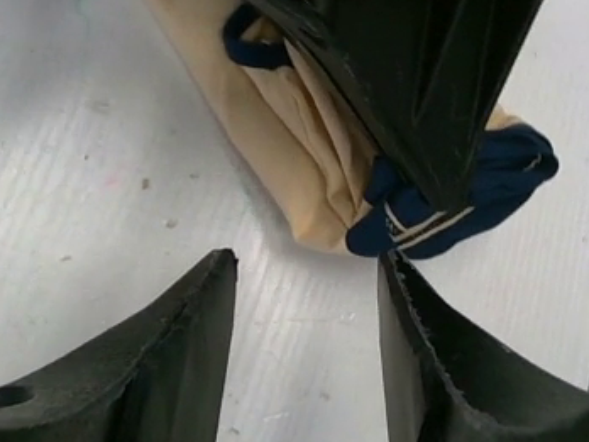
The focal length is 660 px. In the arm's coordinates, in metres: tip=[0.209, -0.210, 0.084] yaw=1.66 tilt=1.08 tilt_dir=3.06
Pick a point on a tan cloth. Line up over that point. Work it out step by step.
Tan cloth: pixel (295, 131)
Where the gripper would land: (247, 273)
Error right in the image ≈ 0.012 m
Error up in the image ≈ 0.046 m
Image right, in the arm's axes = (cos(yaw), sin(yaw)) = (cos(1.66), sin(1.66)) = (-0.089, 0.996)
Image up, in the arm's axes = (-sin(yaw), cos(yaw)) = (-0.996, -0.089)
Move = error right × image right + error up × image up = 0.012 × (-0.089, 0.996) + 0.046 × (-0.996, -0.089) = (-0.047, 0.008) m
Goal = tip + move = (0.209, -0.210) + (-0.047, 0.008) = (0.162, -0.202) m
Length of the move = √((-0.047)² + 0.008²) = 0.048 m
Lined up before moving (within 0.02 m)? 0.048 ≥ 0.02, so no
